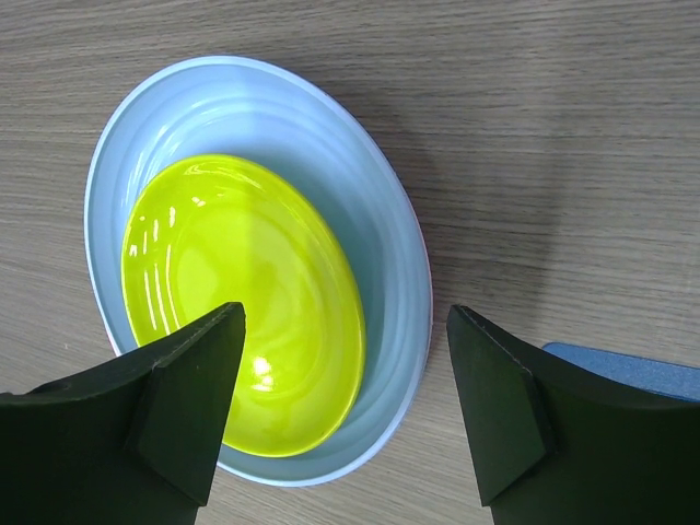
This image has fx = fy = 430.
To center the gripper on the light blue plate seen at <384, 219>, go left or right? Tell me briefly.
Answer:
In this image, the light blue plate seen at <384, 219> sits on the gripper's right.
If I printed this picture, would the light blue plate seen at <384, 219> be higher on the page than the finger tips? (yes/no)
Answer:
Yes.
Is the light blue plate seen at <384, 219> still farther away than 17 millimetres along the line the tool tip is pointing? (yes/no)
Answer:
Yes.
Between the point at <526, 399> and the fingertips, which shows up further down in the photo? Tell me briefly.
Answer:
The point at <526, 399> is further down in the photo.
